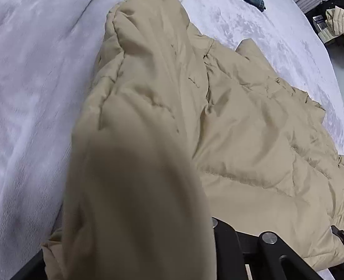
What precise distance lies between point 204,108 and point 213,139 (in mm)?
36

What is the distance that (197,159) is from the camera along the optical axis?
181 millimetres

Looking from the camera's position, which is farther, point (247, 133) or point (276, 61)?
point (276, 61)

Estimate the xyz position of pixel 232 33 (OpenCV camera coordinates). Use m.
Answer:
(0.134, -0.233, 0.365)

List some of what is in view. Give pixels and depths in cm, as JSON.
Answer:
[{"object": "large beige puffer jacket", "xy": [243, 122], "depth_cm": 22.2}]

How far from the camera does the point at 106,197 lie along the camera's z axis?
64 millimetres

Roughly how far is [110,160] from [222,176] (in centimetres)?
14.5

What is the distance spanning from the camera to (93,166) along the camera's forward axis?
6.9 centimetres

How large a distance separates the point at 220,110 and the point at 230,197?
0.312ft

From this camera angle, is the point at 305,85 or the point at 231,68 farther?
the point at 305,85

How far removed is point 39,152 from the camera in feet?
0.476

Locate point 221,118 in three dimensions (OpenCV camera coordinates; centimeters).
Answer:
(5.4, -2.3, 20.7)

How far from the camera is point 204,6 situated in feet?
1.166

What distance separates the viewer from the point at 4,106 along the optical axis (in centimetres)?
13.8

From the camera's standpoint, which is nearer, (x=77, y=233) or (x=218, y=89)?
(x=77, y=233)

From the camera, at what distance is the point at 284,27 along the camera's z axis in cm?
59.4

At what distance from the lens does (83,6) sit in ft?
0.647

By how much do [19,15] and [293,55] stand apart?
26.93 inches
